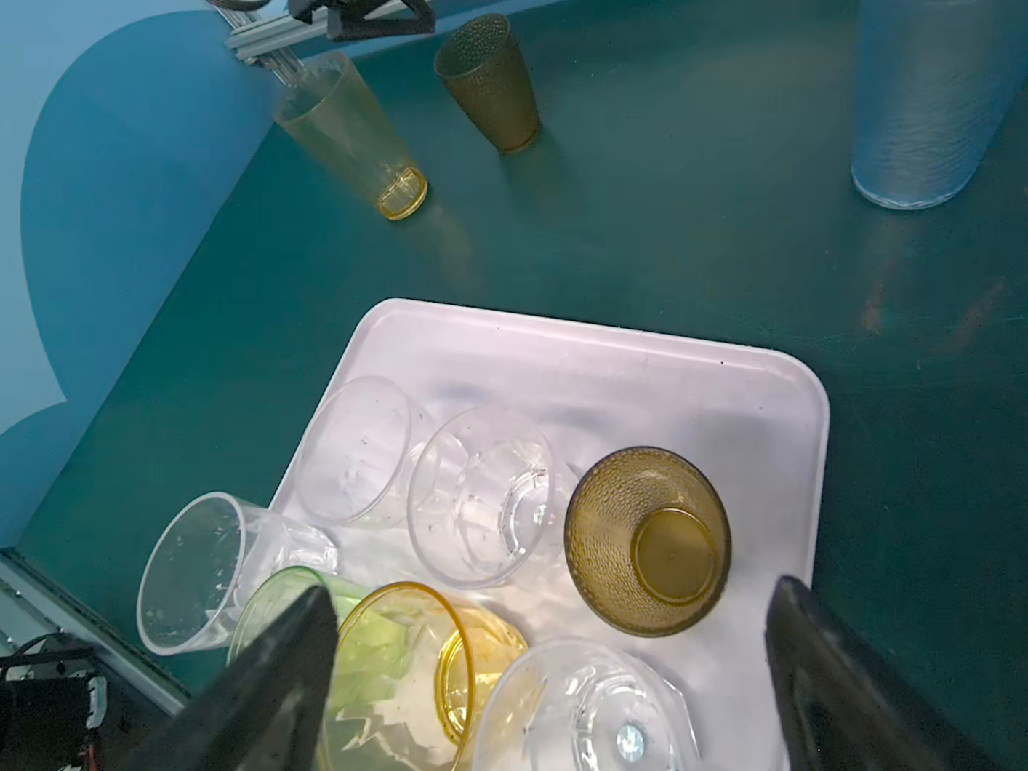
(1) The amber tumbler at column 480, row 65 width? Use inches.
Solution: 2.6 in or so.
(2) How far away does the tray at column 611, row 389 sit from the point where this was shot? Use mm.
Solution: 340 mm.
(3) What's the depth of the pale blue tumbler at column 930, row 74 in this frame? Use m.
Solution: Somewhere near 0.244 m.
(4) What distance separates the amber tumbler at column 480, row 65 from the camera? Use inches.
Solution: 17.0 in, roughly.
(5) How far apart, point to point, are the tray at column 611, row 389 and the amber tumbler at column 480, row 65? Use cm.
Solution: 29.2 cm
